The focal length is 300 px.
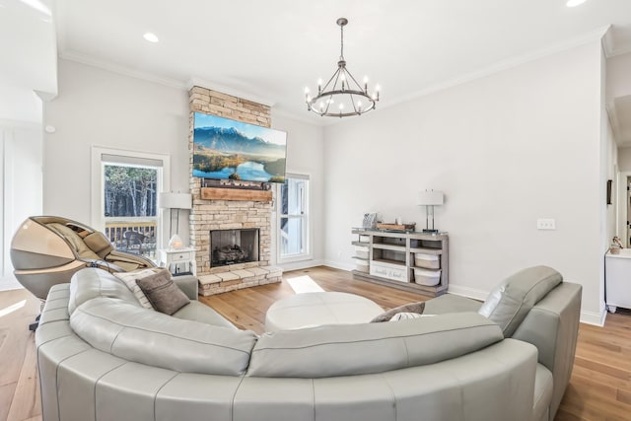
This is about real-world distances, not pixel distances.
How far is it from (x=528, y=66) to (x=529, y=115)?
585mm

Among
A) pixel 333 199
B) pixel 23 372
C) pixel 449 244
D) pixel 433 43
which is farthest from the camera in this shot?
pixel 333 199

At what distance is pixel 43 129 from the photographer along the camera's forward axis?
342 cm

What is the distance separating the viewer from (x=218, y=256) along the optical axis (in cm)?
480

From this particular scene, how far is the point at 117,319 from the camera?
1.05 metres

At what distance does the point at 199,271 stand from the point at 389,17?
12.9 ft

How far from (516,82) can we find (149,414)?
456 cm

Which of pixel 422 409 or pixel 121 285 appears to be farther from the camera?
pixel 121 285

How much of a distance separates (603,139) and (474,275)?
2057mm

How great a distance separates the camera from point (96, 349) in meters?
0.96

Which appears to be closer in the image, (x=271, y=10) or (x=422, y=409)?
(x=422, y=409)

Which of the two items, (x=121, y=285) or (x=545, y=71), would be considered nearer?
(x=121, y=285)

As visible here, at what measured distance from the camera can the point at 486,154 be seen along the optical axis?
154 inches

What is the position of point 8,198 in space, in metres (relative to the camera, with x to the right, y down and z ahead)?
(-4.61, -0.18, 4.52)

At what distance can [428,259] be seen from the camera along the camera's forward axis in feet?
13.8

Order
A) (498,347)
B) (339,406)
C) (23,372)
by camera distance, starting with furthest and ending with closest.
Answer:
(23,372)
(498,347)
(339,406)

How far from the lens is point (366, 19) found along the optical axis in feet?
9.46

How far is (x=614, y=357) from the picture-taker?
2.42 m

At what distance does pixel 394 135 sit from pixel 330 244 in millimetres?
2480

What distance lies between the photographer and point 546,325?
1352mm

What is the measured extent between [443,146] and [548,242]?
1.79 meters

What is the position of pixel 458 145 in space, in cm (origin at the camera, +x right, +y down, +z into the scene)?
(200, -91, 420)

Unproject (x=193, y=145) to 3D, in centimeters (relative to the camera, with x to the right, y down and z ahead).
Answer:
(-173, -93, 429)
